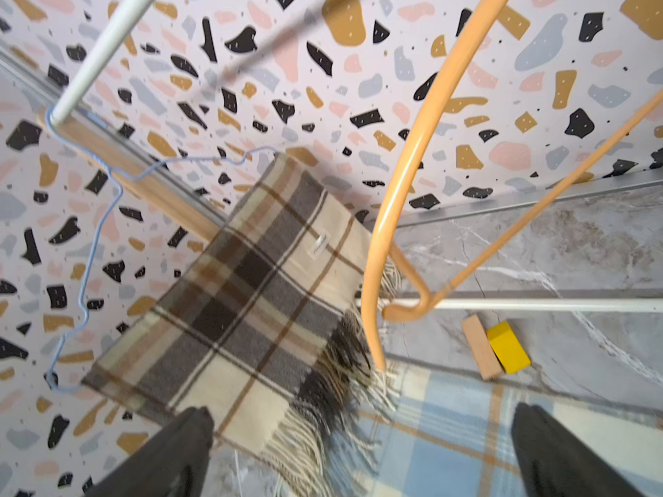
- How long is a straight line from the fingertips to the brown plaid scarf at column 249, row 344? A rough figure will do. Tell me briefly.
- Approximately 425 mm.
- In which lateral direction, left or right, does the yellow block at column 510, row 352 sit relative to the gripper? Tell me briefly.
- Hmm, right.
